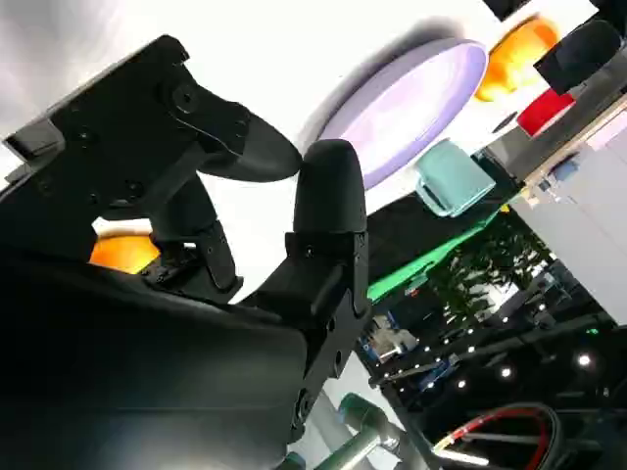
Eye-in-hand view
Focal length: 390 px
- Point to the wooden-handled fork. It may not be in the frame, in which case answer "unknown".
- unknown
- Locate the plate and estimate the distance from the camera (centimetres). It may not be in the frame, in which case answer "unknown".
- (411, 98), 36 cm
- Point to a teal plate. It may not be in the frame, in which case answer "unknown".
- unknown
